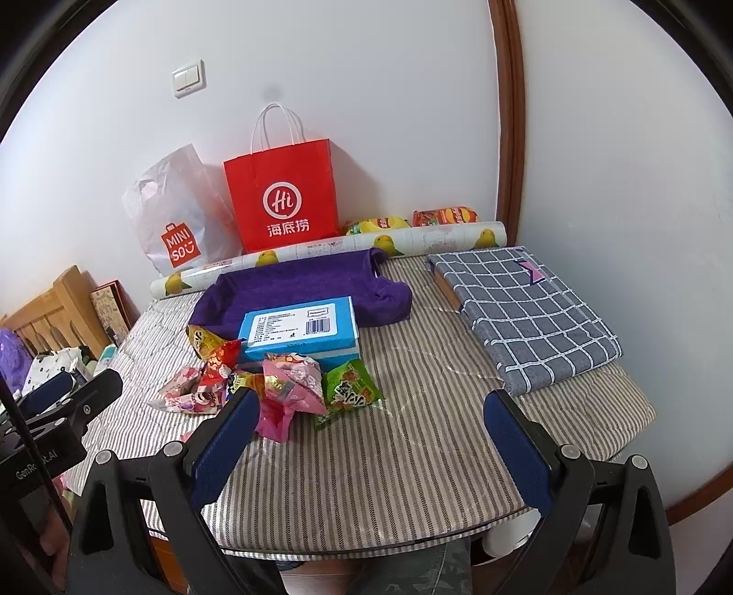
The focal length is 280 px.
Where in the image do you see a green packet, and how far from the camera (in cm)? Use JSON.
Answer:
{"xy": [350, 386], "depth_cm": 28.5}

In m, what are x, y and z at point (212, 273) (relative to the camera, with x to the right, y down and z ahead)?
(-0.352, -0.083, 0.547)

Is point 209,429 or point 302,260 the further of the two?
point 302,260

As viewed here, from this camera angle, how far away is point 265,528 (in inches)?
7.46

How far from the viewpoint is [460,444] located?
0.259m

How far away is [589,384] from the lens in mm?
285

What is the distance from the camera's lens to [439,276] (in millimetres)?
512

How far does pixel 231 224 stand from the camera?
591mm

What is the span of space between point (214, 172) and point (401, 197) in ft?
1.611

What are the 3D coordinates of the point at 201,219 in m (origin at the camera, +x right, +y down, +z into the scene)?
(-0.373, -0.201, 0.508)

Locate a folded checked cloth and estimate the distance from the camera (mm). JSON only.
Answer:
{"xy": [526, 312], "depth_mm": 388}

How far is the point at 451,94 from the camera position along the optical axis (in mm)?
528

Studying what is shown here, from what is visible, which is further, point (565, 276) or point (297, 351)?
point (565, 276)

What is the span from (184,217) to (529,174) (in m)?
0.841

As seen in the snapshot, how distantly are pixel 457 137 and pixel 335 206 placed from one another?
374 millimetres

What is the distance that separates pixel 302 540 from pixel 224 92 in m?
0.816

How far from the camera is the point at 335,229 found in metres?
0.606

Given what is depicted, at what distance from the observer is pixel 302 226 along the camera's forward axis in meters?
0.588

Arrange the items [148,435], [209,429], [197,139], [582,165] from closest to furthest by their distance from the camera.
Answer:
[209,429] → [148,435] → [582,165] → [197,139]
